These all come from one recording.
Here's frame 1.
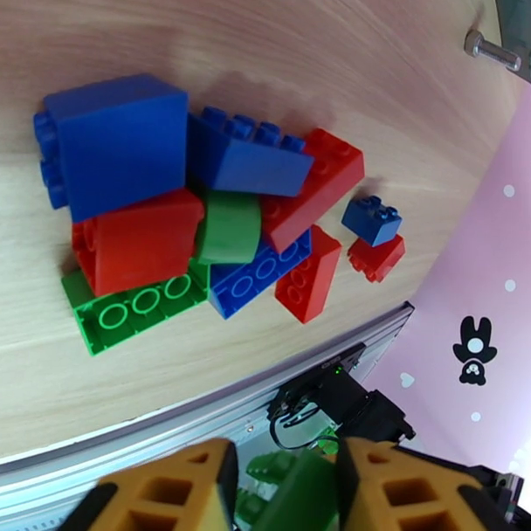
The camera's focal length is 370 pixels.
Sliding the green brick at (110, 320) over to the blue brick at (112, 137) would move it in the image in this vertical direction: up.
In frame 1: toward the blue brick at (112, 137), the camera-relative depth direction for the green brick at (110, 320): closer
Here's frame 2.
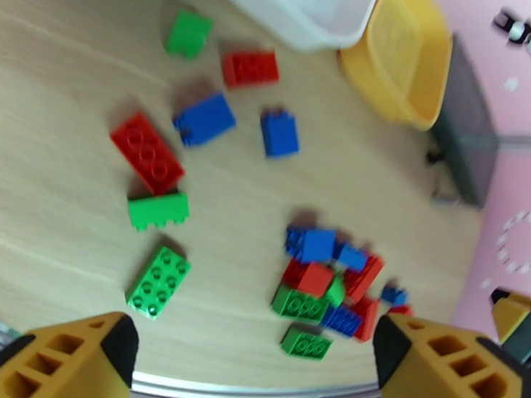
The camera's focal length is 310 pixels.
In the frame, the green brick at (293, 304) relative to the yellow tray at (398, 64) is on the left.
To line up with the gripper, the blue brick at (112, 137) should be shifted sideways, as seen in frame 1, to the right.
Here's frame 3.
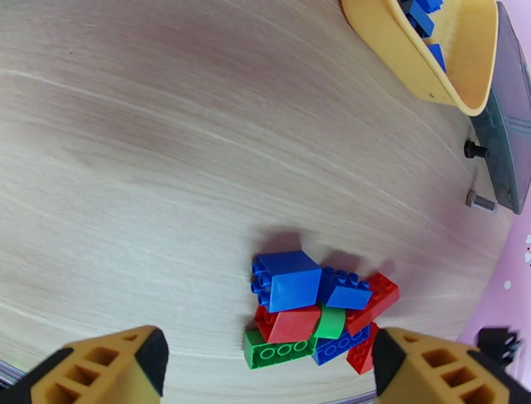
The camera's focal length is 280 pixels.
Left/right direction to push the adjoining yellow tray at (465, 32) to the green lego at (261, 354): left.
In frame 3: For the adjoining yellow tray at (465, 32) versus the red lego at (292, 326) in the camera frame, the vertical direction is up.
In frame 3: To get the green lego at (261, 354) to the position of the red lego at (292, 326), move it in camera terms 24 millimeters to the right, 33 millimeters up and 12 millimeters back.
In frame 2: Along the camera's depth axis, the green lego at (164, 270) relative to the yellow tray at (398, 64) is closer.
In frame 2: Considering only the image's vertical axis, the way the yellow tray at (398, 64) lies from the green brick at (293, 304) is up.
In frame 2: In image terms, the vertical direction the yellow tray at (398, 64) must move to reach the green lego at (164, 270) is down.
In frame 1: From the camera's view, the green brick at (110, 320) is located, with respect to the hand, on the left.
